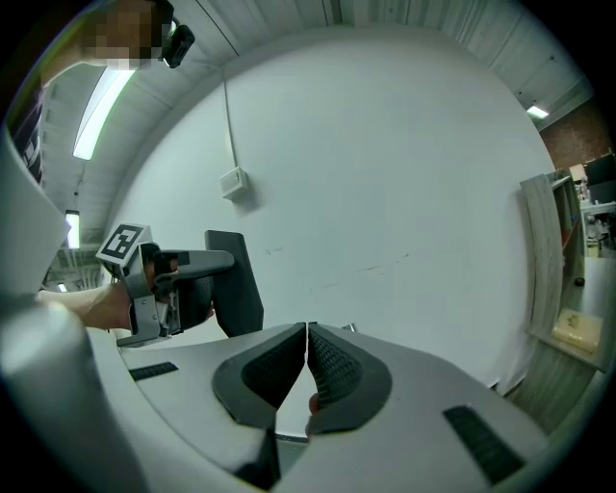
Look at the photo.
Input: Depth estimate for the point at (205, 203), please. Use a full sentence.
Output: Measured from the camera, the point at (205, 203) is 52.1cm away.
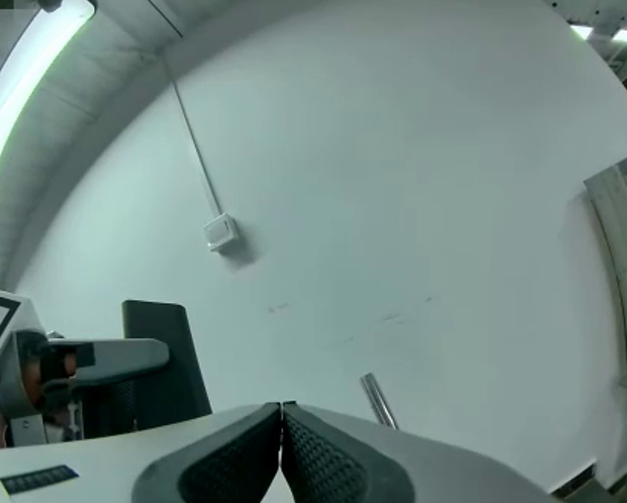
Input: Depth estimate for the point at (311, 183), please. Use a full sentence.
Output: Measured from the camera, the point at (311, 183) is 66.0cm away.
